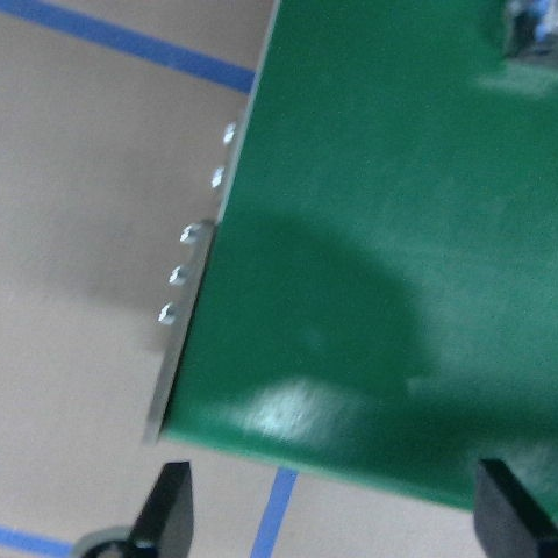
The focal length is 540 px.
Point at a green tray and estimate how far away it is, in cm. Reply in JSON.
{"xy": [437, 252], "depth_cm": 18.0}
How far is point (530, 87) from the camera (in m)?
0.174
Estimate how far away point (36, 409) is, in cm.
25.1
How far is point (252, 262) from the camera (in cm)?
17.6
